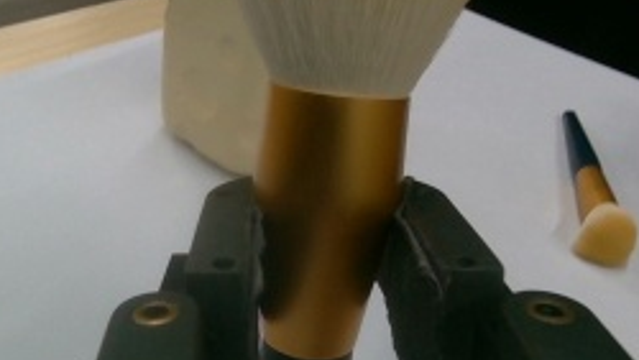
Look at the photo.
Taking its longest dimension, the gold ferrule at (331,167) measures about 4.1 cm.
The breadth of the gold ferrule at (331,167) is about 1.8 cm.
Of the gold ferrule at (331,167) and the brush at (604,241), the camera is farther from the brush.
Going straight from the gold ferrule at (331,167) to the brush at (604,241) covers 28.9 cm.
